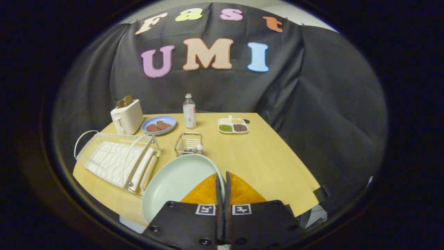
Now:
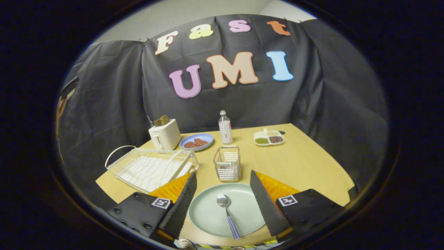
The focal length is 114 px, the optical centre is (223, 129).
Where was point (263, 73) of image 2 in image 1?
[238, 61]
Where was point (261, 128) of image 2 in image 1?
[226, 115]
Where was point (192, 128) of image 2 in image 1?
[155, 109]
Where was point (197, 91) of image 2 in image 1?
[166, 71]
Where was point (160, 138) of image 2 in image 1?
[122, 120]
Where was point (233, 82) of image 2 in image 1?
[206, 65]
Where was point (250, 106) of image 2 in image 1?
[218, 91]
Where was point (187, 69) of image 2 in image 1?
[161, 49]
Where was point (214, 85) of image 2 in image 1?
[185, 67]
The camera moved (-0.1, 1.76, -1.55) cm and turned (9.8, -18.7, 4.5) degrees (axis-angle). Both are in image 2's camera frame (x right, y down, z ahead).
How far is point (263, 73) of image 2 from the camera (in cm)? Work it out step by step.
Match in image 1: (238, 61)
Lens distortion: too large to triangulate
Depth ≈ 73.0 cm
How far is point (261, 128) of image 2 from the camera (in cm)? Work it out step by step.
Match in image 1: (226, 115)
Lens distortion: small
Without the rotation = (226, 115) rotated by (-9.8, 18.7, -4.5) degrees = (264, 133)
Disparity in y = 133 − 128 = 5 px, too small to triangulate
Depth ≈ 75.9 cm
